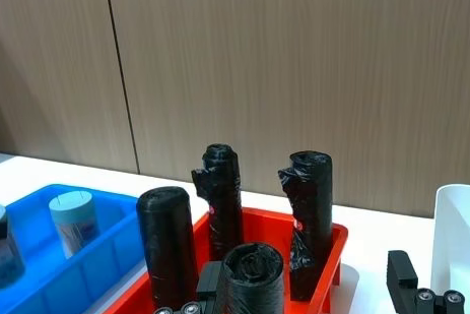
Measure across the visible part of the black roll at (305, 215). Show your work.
True span ≈ 16.3 cm
Endpoints: (305, 151), (305, 300)
Apparent span = 300 - 151 = 149 px
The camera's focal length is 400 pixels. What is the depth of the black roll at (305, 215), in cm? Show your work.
Depth = focal length * true span / apparent span = 400 * 16.3 / 149 = 43.8 cm
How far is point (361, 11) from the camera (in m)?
0.53
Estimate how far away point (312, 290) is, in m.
0.43
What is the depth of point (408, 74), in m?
0.54
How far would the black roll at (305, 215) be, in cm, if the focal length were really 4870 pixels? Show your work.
Depth = focal length * true span / apparent span = 4870 * 16.3 / 149 = 532.8 cm
